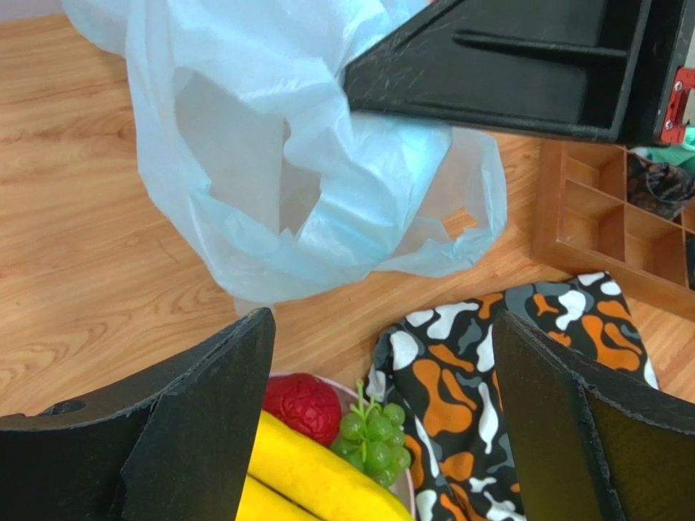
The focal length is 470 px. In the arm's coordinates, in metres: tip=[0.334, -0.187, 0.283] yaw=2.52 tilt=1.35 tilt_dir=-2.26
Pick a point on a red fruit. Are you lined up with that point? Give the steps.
Red fruit: at (300, 400)
Spot straight below the gripper: (300, 418)
Gap right in the image ≈ -0.001 m
Gap up in the image ≈ 0.012 m
Image right, in the arm's axes = (cos(yaw), sin(yaw)) = (cos(2.52), sin(2.52)) = (-0.813, 0.582)
Image up, in the arm's axes = (-sin(yaw), cos(yaw)) = (-0.582, -0.813)
Move = gap right × image right + gap up × image up = -0.001 × (-0.813, 0.582) + 0.012 × (-0.582, -0.813) = (-0.006, -0.010) m
Goal = tip + move = (0.334, -0.187) + (-0.006, -0.010) = (0.328, -0.197) m
Distance to move = √((-0.006)² + (-0.010)²) = 0.012 m
Lined up (within 0.02 m)? 0.012 < 0.02, so yes
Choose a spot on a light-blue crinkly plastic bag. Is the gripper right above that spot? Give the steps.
Light-blue crinkly plastic bag: at (306, 190)
Spot straight below the gripper: (300, 418)
Gap right in the image ≈ -0.028 m
Gap up in the image ≈ 0.045 m
Image right, in the arm's axes = (cos(yaw), sin(yaw)) = (cos(2.52), sin(2.52)) = (-0.813, 0.582)
Image up, in the arm's axes = (-sin(yaw), cos(yaw)) = (-0.582, -0.813)
Move = gap right × image right + gap up × image up = -0.028 × (-0.813, 0.582) + 0.045 × (-0.582, -0.813) = (-0.003, -0.053) m
Goal = tip + move = (0.334, -0.187) + (-0.003, -0.053) = (0.331, -0.240) m
Distance to move = √((-0.003)² + (-0.053)²) = 0.053 m
Lined up (within 0.02 m)? 0.053 ≥ 0.02, so no
